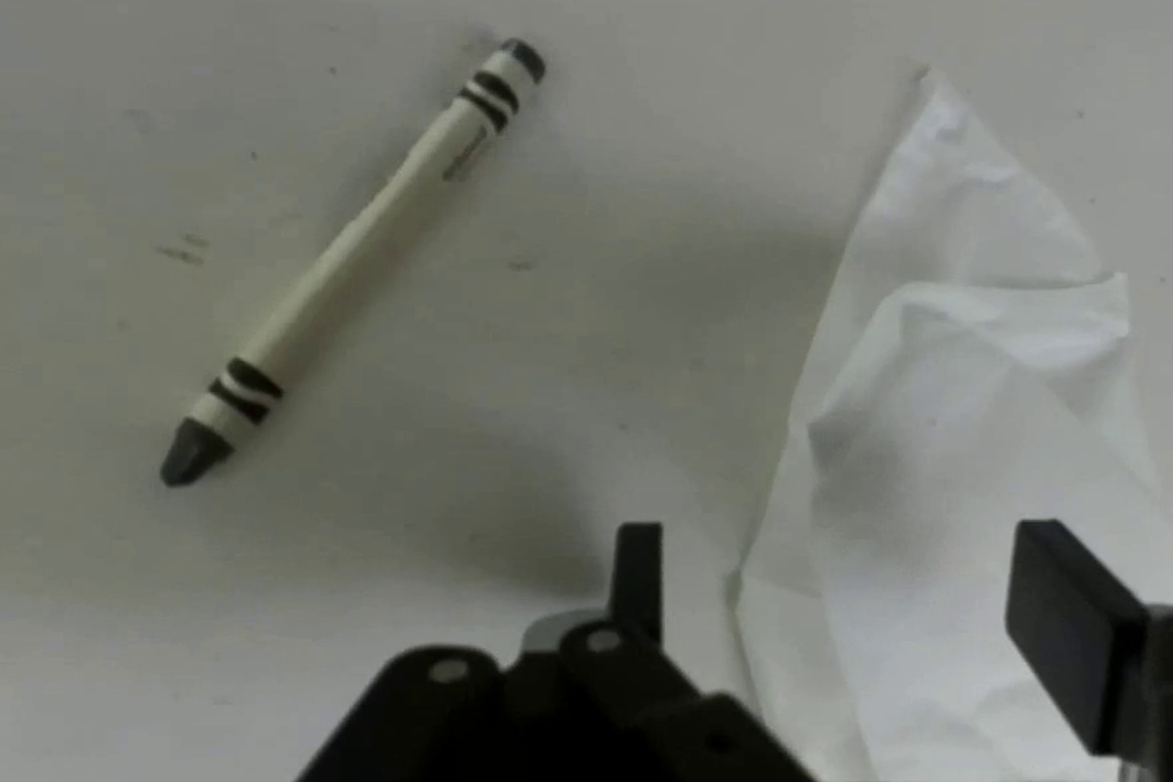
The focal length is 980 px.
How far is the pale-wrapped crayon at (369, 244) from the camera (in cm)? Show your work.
Real size ≈ 9.1 cm
Endpoints: (167, 486), (534, 49)
Apparent size = √((534 - 167)² + (486 - 49)²) = 571 px
Depth = focal length · real size / apparent size = 980 · 9.1 / 571 = 15.6 cm
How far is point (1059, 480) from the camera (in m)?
0.229
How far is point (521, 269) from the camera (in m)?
0.168
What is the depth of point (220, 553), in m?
0.147
